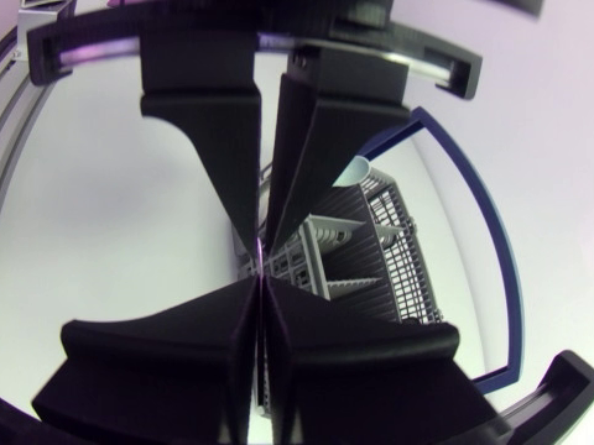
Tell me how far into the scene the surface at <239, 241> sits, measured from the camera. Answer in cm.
27.5 centimetres
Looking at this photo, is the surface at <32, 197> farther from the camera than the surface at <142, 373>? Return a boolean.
true
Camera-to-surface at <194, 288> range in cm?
23.8 centimetres
